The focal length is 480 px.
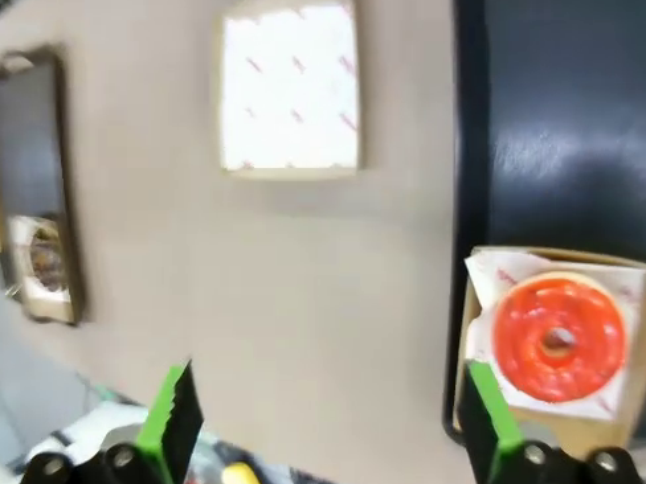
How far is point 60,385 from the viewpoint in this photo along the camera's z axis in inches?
102.13

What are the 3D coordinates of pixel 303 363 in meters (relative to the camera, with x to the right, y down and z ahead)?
(-0.018, 0.114, 0.441)

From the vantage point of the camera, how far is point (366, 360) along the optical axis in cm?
40.6

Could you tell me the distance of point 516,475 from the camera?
8.2 centimetres

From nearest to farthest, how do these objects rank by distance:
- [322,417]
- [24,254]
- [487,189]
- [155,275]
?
[487,189] → [322,417] → [155,275] → [24,254]

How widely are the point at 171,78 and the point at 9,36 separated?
16.18 inches

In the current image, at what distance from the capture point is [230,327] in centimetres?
47.6

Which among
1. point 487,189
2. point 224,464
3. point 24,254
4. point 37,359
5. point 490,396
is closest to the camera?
point 490,396

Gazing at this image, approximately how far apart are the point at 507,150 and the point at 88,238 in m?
0.51

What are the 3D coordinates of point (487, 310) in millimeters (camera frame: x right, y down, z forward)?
(109, 45, 304)

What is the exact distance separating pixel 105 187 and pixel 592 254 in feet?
1.66

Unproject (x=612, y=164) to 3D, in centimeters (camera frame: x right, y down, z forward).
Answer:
(18.8, -5.0, 27.0)

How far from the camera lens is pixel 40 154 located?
23.17 inches

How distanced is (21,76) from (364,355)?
62.2 cm

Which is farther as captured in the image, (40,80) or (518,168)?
(40,80)

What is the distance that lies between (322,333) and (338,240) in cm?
9.0

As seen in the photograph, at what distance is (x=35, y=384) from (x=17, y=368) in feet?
0.89

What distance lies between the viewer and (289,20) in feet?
1.19

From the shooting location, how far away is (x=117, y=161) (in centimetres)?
50.8

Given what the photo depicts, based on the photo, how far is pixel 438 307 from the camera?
1.187 feet

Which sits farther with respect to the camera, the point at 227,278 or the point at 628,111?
the point at 227,278

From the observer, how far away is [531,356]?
0.29 meters
